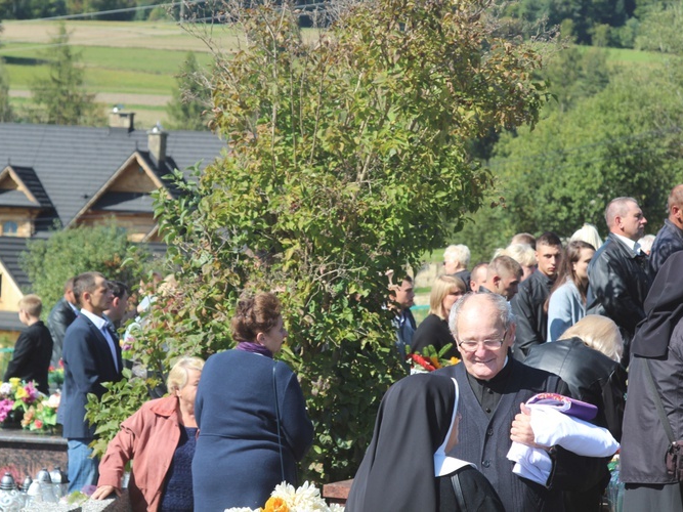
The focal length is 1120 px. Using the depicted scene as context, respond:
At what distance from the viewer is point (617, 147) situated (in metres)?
57.0

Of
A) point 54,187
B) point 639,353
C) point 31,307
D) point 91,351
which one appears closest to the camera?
point 639,353

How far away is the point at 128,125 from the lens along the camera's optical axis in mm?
59932

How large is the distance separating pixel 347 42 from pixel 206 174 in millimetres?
1151

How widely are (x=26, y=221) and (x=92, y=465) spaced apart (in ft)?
167

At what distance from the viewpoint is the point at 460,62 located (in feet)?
21.8

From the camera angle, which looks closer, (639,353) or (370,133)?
(639,353)

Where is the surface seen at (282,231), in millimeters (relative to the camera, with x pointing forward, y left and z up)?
(6555, 347, 141)

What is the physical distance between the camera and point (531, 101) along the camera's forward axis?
685 cm

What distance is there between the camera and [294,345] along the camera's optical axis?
6367mm

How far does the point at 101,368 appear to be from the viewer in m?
7.72

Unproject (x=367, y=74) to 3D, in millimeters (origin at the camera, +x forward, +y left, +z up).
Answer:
(6594, -150, 1068)

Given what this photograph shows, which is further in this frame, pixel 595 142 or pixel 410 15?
pixel 595 142

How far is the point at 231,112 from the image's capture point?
21.8 feet

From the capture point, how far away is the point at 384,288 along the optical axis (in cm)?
650

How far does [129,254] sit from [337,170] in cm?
156

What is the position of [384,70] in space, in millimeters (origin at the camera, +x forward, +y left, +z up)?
(6547, -251, 1084)

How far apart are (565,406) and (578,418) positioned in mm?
95

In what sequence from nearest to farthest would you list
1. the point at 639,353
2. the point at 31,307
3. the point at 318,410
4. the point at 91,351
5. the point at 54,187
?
the point at 639,353
the point at 318,410
the point at 91,351
the point at 31,307
the point at 54,187

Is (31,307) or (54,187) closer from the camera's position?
(31,307)

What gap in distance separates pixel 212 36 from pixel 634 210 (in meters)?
3.03

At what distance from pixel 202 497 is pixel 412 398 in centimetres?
233

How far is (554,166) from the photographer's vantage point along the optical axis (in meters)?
60.4
